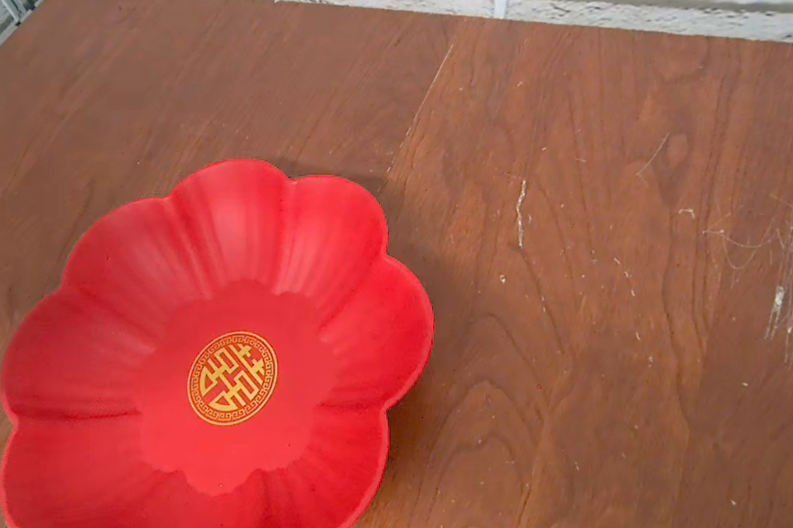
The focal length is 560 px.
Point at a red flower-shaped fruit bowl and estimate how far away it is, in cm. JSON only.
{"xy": [226, 343], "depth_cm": 37.1}
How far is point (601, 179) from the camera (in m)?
0.370
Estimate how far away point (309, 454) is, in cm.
31.8
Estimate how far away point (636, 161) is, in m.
0.370
